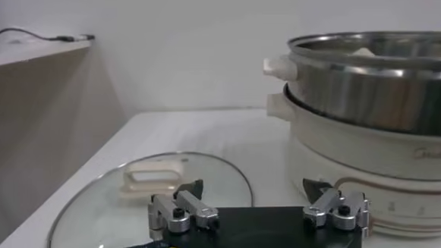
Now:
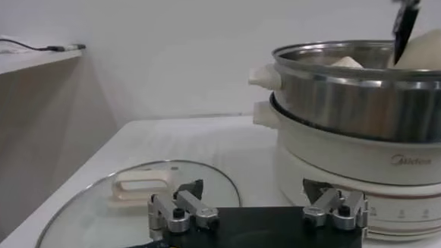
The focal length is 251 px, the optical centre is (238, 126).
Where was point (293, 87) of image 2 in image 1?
[309, 78]
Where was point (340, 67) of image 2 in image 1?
[359, 56]
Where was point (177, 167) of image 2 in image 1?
[187, 159]
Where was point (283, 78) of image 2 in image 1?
[299, 68]
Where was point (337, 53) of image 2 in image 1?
[354, 44]
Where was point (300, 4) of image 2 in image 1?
out of view
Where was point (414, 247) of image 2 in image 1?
[432, 244]
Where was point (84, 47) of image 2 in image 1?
[93, 37]
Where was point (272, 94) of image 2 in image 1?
[286, 85]
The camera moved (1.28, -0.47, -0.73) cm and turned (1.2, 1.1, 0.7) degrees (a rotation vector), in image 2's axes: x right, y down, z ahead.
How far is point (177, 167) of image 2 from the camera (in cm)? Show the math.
Match in image 1: (187, 159)
Lens distortion: small
With the camera's turn undone = (187, 159) rotated by (-1.2, -1.1, -0.7) degrees = (182, 165)
Disparity in x = 182 - 177 = 5 px, too small to triangulate
Estimated depth ≈ 50.8 cm
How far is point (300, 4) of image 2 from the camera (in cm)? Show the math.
Match in image 1: out of view, so can't triangulate
Estimated depth ≈ 64.4 cm
